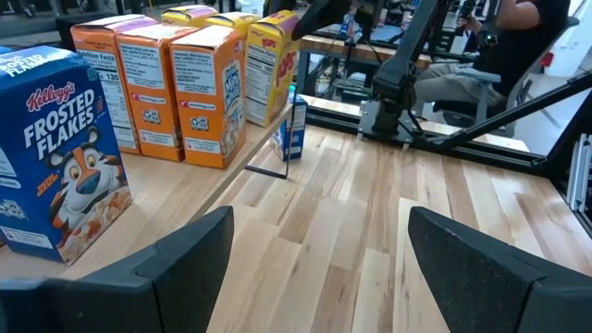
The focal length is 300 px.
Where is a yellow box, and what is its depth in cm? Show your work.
Position in the image: (183, 15)
Edge pixels: (161, 16), (209, 16)
Apparent size = 209 - 161 = 48 px
True size ~ 5.6 cm
Distance from the camera = focal length * true size / apparent size = 300 * 5.6 / 48 = 35.0 cm
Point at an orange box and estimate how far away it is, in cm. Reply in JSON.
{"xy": [142, 42], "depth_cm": 24.5}
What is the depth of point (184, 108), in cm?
27.4
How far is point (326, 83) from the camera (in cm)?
271.9
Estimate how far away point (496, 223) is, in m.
0.511
